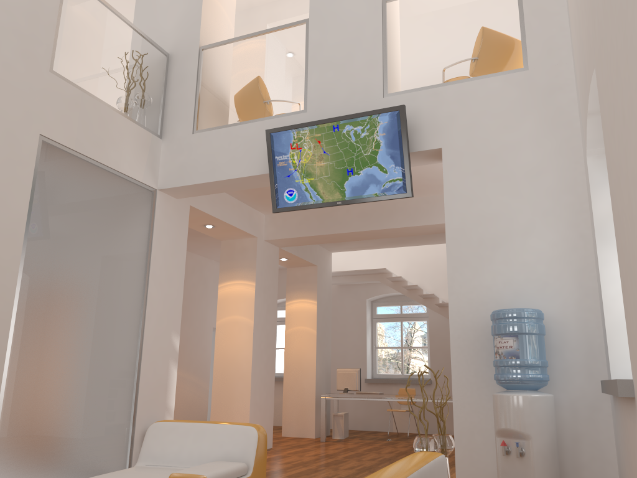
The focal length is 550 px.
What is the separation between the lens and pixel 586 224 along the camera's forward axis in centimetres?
429

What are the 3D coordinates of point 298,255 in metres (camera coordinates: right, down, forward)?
(-0.34, 0.28, 9.39)

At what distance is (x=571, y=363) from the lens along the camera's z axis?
13.5 ft

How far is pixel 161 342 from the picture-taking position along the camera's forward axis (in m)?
5.99

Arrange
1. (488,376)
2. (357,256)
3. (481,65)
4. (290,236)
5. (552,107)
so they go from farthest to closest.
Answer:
(357,256) > (290,236) > (481,65) > (552,107) > (488,376)

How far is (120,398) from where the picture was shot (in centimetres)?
540

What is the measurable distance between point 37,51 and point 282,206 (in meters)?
2.54

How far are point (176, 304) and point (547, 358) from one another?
395 cm

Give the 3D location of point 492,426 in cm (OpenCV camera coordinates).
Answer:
(134, 143, 422)

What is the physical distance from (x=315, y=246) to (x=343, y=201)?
5.05 metres

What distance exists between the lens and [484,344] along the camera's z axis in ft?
14.4

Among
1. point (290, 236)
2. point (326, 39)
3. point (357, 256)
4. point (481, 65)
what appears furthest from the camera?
point (357, 256)

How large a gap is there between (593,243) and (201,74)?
14.6ft

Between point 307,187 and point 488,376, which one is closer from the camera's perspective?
point 488,376

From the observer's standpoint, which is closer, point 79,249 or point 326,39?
point 79,249

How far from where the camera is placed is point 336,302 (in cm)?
1187

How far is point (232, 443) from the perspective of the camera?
3.82 metres

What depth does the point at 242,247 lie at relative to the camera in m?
8.20

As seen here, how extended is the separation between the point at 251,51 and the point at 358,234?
9.89 feet

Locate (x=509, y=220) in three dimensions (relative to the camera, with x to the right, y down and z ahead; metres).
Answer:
(1.57, -0.15, 4.54)

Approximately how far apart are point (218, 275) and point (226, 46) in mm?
6406

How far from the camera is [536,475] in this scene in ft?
11.9

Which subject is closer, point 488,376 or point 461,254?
point 488,376
